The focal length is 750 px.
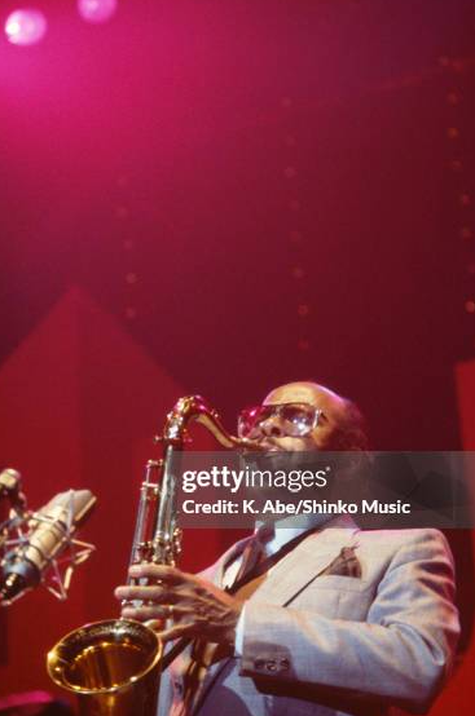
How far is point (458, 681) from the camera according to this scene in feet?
10.4

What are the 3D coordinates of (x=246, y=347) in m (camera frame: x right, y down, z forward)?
(0.05, -0.06, 3.89)

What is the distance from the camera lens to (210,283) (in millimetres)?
4057

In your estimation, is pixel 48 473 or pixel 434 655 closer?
pixel 434 655

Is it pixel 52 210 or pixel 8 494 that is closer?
pixel 8 494

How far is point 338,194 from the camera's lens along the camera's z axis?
3936 millimetres

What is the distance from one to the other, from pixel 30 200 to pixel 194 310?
1.24 metres

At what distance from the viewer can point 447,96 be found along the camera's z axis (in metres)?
3.84

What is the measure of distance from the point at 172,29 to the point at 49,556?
3.13m

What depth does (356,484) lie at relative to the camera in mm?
3139

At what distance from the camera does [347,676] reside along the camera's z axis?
2176 mm

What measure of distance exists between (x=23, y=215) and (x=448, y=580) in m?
3.13

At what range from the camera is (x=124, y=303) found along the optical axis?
13.6 ft

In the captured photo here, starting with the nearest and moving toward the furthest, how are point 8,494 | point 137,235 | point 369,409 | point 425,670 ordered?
point 425,670 < point 8,494 < point 369,409 < point 137,235

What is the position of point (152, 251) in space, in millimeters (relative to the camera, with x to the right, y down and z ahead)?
(-478, -598, 4190)

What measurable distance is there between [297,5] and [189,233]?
142 centimetres

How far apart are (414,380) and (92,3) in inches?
116

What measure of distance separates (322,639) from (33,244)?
296cm

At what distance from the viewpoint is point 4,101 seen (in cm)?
450

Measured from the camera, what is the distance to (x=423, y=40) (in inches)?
156

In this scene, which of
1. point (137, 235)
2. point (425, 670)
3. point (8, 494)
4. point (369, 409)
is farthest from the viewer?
point (137, 235)

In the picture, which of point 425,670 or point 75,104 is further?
point 75,104

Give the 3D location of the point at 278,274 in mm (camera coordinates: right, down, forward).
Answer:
(217, -438, 3934)
